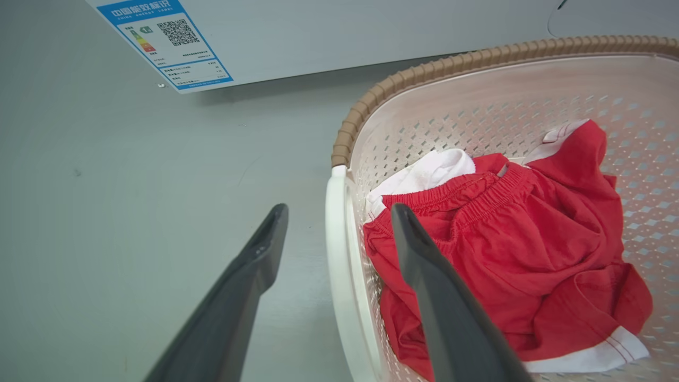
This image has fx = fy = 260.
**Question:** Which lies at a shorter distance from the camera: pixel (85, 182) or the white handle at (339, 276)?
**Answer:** It's the white handle at (339, 276).

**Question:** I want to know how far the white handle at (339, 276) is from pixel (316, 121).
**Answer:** The distance is about 26.9 cm.

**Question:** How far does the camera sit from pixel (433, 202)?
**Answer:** It's about 24.1 cm away.

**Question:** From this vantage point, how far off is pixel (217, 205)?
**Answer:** Close to 32.4 cm.

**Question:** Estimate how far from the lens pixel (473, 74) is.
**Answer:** I'd estimate 16.8 cm.

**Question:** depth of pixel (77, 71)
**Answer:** Approximately 39.6 cm.

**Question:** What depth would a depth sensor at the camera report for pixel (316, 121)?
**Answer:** About 34.6 cm from the camera.

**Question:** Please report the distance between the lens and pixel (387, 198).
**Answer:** About 24.3 cm from the camera.

